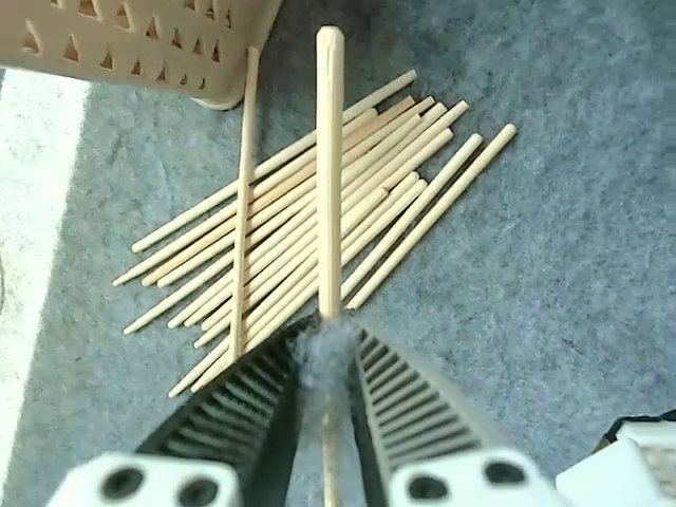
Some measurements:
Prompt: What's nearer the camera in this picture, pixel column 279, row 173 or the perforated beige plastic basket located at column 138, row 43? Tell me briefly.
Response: Going with the perforated beige plastic basket located at column 138, row 43.

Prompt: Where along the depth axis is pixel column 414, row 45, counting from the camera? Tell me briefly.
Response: 22.6cm.

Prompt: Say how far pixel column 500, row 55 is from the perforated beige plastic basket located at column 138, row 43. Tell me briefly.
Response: Around 15.3cm, point to point.

